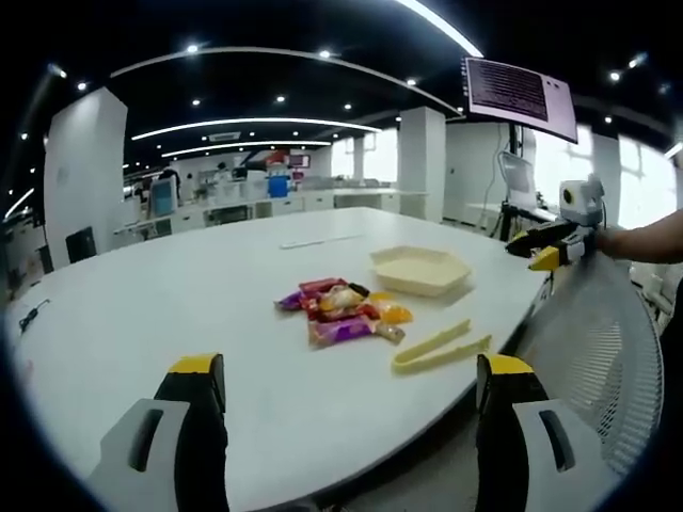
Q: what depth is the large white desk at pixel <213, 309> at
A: approx. 32.3 cm
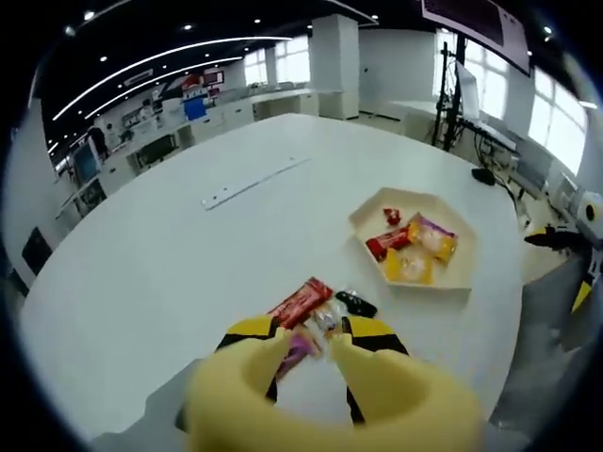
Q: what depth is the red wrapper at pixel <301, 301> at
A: approx. 20.6 cm
